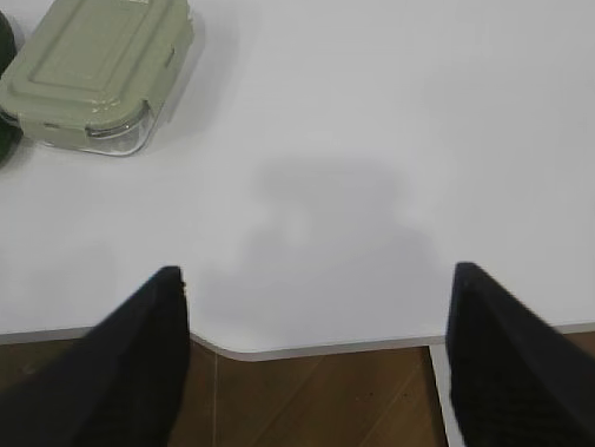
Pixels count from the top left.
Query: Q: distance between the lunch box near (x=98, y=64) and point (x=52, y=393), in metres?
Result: About 0.346 m.
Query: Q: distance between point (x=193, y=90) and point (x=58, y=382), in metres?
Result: About 0.391 m.
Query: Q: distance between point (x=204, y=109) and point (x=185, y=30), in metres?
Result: About 0.059 m.
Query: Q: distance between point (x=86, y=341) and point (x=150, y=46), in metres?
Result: About 0.336 m.
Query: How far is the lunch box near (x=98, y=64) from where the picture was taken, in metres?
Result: About 0.384 m.
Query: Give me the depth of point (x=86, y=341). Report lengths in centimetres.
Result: About 9.2 cm.
